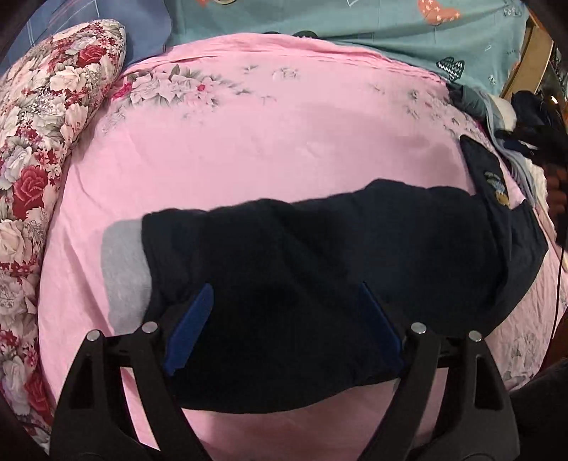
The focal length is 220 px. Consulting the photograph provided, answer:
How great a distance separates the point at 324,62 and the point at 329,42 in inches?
3.16

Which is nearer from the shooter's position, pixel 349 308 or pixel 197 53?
pixel 349 308

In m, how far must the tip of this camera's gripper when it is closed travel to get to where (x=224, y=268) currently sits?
0.040

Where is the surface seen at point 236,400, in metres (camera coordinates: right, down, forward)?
(-0.032, 0.117, 0.108)

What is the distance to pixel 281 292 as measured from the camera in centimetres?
14.1

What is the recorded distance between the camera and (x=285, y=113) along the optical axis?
26.6 centimetres

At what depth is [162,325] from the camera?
72 millimetres

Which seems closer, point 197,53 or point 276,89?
point 276,89

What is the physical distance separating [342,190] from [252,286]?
13.5 cm

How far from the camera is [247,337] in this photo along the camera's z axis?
12.8 centimetres

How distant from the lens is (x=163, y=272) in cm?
13.1

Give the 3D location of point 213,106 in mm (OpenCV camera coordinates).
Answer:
(-100, -167, 264)

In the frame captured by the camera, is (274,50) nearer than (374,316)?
No

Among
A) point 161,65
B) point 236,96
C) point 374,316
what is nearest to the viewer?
point 374,316

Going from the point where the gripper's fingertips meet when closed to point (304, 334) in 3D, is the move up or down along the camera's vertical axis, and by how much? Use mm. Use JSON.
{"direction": "down", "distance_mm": 37}

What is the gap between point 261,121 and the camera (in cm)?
25.4

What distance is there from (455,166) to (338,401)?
362mm

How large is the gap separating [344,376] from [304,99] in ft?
1.111

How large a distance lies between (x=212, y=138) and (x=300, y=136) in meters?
0.104

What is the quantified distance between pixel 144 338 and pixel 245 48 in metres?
0.496

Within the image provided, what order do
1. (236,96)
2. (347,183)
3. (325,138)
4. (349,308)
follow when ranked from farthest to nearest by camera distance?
(236,96)
(325,138)
(347,183)
(349,308)

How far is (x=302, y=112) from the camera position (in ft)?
0.887

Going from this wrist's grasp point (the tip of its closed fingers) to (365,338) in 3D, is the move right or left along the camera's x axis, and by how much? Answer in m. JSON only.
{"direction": "right", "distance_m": 0.057}

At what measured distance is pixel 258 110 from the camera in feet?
0.870

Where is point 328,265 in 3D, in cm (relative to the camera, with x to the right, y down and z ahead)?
(3.2, 2.9, 15.4)

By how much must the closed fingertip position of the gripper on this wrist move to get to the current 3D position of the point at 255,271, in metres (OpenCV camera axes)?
(-0.019, -0.004, 0.012)

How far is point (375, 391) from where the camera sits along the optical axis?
0.121 meters
